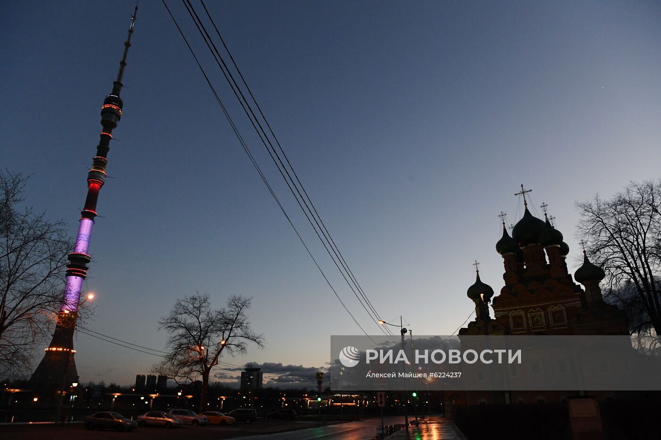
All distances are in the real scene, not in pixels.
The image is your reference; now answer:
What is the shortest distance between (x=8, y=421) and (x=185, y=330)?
54.1 ft

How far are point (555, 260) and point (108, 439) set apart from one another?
55.1 m

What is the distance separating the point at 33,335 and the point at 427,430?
2717cm

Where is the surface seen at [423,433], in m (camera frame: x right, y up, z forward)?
(6.56, -15.01, 30.44)

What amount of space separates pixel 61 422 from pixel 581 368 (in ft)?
163

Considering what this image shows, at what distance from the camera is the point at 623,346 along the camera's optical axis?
47156 millimetres

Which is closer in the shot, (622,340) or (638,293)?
(638,293)

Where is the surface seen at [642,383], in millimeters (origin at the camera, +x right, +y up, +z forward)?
(29035, -15254, 40281)

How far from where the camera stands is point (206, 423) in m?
35.9

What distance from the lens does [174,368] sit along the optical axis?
45.2 m

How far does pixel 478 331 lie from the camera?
195 feet

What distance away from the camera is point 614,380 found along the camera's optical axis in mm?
45469

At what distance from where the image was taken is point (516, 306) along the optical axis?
56562mm

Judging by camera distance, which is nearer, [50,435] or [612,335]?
[50,435]

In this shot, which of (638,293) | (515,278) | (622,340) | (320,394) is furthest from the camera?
(515,278)

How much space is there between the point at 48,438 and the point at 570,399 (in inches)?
890

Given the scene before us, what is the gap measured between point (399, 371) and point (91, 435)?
44972 mm

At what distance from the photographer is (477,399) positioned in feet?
175

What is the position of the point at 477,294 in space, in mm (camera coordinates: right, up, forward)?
(22068, -11300, 65125)

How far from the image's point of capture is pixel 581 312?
50.7 meters

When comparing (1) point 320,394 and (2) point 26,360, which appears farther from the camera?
(1) point 320,394

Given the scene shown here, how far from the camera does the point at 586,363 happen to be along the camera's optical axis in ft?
158

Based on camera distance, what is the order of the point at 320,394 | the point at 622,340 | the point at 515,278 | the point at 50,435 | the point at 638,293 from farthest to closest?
the point at 515,278, the point at 622,340, the point at 320,394, the point at 638,293, the point at 50,435
